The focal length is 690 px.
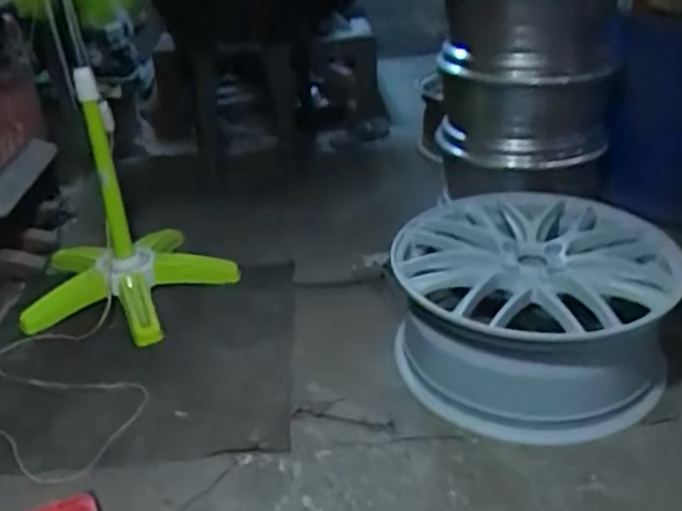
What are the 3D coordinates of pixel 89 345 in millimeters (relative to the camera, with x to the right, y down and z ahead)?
(-517, 186, 1428)

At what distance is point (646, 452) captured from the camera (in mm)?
1058

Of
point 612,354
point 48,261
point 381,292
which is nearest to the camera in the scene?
point 612,354

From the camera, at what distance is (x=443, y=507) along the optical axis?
3.233ft

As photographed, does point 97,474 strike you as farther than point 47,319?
No

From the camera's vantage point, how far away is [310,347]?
137.5 cm

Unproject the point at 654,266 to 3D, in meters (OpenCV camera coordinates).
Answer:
(0.512, 0.018, 1.133)

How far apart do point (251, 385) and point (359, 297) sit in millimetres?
317

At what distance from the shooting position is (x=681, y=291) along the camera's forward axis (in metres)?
1.029

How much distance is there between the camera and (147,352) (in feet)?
4.704

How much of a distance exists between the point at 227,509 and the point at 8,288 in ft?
3.146

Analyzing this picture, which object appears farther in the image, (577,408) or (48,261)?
(48,261)

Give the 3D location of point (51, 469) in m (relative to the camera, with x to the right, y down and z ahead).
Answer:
(-0.466, 0.344, 1.114)

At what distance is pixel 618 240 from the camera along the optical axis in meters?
1.203

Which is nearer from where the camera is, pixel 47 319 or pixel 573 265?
pixel 573 265

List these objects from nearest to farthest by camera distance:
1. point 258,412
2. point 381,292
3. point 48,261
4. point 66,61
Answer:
point 258,412
point 381,292
point 48,261
point 66,61

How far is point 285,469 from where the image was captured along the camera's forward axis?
104.7 cm

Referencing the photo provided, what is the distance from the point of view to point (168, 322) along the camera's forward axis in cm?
154.7

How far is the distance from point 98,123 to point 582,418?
1.171 metres

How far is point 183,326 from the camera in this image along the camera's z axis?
1536 millimetres

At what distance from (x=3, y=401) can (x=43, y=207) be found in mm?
930

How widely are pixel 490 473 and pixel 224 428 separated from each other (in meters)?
0.527

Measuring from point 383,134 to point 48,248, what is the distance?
1.303 meters
